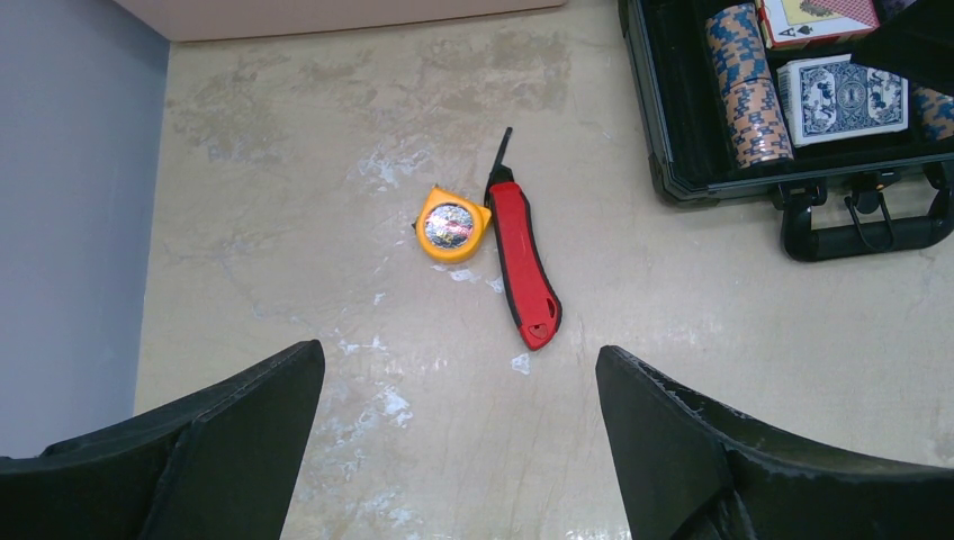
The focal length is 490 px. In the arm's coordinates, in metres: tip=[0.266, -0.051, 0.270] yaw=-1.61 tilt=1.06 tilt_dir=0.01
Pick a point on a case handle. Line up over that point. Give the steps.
Case handle: at (912, 233)
Going straight down, the gripper lands at: (498, 371)
Offset right in the picture ≈ 0.328 m
Offset up in the picture ≈ 0.106 m
Picture right, in the arm's axes = (cos(yaw), sin(yaw)) = (cos(-1.61), sin(-1.61)) = (-0.039, -0.999)
Picture up, in the arm's axes = (-sin(yaw), cos(yaw)) = (0.999, -0.039)
Move = offset right * picture right + offset up * picture up = 0.328 * (-0.039, -0.999) + 0.106 * (0.999, -0.039) = (0.093, -0.332) m
Target = tip + move = (0.266, -0.051) + (0.093, -0.332) = (0.359, -0.383) m
Distance to move = sqrt(0.093^2 + (-0.332)^2) = 0.345 m
Lined up before the move (within 0.02 m)? 0.345 >= 0.02, so no
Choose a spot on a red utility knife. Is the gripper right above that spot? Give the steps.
Red utility knife: at (534, 306)
Going straight down, the gripper lands at: (498, 371)
Offset right in the picture ≈ 0.030 m
Offset up in the picture ≈ 0.050 m
Picture right, in the arm's axes = (cos(yaw), sin(yaw)) = (cos(-1.61), sin(-1.61)) = (-0.039, -0.999)
Picture up, in the arm's axes = (-sin(yaw), cos(yaw)) = (0.999, -0.039)
Move = offset right * picture right + offset up * picture up = 0.030 * (-0.039, -0.999) + 0.050 * (0.999, -0.039) = (0.049, -0.032) m
Target = tip + move = (0.266, -0.051) + (0.049, -0.032) = (0.315, -0.083) m
Distance to move = sqrt(0.049^2 + (-0.032)^2) = 0.059 m
Lined up (within 0.02 m)? 0.059 >= 0.02, so no
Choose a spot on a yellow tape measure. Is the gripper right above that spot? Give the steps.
Yellow tape measure: at (451, 222)
Going straight down, the gripper lands at: (498, 371)
Offset right in the picture ≈ -0.038 m
Offset up in the picture ≈ 0.121 m
Picture right, in the arm's axes = (cos(yaw), sin(yaw)) = (cos(-1.61), sin(-1.61)) = (-0.039, -0.999)
Picture up, in the arm's axes = (-sin(yaw), cos(yaw)) = (0.999, -0.039)
Move = offset right * picture right + offset up * picture up = -0.038 * (-0.039, -0.999) + 0.121 * (0.999, -0.039) = (0.122, 0.033) m
Target = tip + move = (0.266, -0.051) + (0.122, 0.033) = (0.388, -0.018) m
Distance to move = sqrt(0.122^2 + 0.033^2) = 0.126 m
Lined up (within 0.02 m)? 0.126 >= 0.02, so no
